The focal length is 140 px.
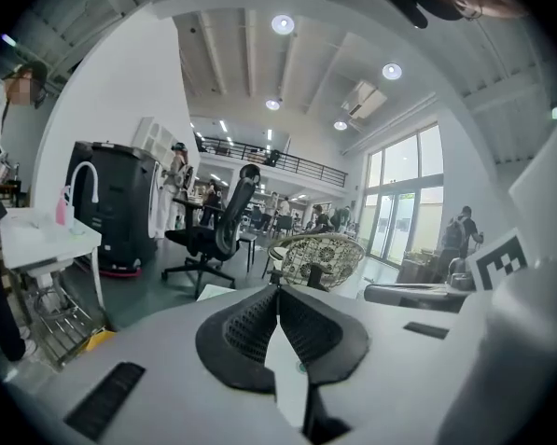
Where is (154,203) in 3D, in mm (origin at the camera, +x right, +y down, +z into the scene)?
(-1231, -173, 1120)

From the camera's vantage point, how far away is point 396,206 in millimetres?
3724

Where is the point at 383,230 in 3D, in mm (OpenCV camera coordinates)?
(3532, 313, 4101)

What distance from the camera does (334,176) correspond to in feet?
19.93

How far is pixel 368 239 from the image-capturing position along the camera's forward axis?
15.409 ft

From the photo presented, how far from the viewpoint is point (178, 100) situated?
1991mm

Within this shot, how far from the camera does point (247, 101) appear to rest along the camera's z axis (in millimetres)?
4763

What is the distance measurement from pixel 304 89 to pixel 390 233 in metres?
6.05

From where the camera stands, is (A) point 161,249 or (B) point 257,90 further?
(B) point 257,90

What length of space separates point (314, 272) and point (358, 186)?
6.05 metres

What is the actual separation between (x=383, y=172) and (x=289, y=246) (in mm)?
5748

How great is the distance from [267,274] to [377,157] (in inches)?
240.53

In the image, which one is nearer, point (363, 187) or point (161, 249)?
point (161, 249)

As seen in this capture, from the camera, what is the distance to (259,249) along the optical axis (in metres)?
2.79

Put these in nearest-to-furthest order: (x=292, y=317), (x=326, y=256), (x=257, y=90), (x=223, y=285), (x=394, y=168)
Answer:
(x=292, y=317)
(x=326, y=256)
(x=223, y=285)
(x=394, y=168)
(x=257, y=90)

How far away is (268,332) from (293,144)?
6586 millimetres

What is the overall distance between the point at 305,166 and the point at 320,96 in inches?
116.60

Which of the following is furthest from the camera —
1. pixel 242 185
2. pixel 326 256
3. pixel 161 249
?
pixel 161 249

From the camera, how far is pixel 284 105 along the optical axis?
195.62 inches

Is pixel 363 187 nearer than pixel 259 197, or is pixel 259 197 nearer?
pixel 363 187

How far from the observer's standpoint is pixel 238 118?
5.01 meters

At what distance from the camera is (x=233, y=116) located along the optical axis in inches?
194.57

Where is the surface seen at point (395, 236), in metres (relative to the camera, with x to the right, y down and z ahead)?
(3.613, 0.470, 3.655)
